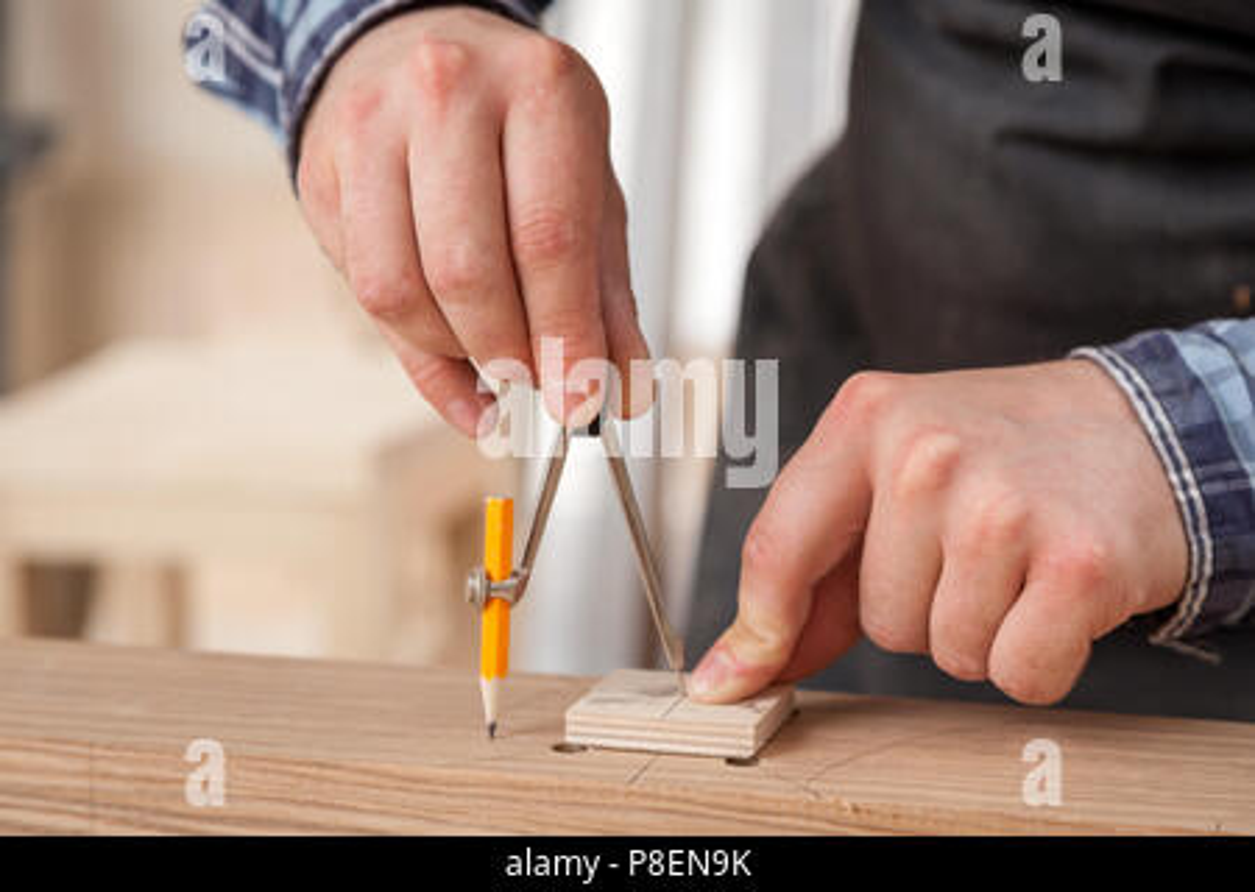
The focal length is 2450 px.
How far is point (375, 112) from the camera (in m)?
0.624
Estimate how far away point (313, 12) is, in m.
0.705
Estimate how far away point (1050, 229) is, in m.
0.768
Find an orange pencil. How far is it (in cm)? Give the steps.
Pixel: (495, 606)
Opposite edges: (489, 737), (500, 500)
Size in pixels = √((500 − 489)² + (737 − 500)²) = 237 px
True size ≈ 5.7 cm
Distance from the camera = focal length × true size / size in pixels = 2450 × 5.7 / 237 = 58.9 cm
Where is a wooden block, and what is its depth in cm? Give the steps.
Pixel: (673, 717)
Opposite edges: (567, 712), (782, 723)
Size in pixels = √((782 − 567)² + (723 − 712)²) = 215 px
True size ≈ 5.1 cm
Distance from the camera = focal length × true size / size in pixels = 2450 × 5.1 / 215 = 58.1 cm
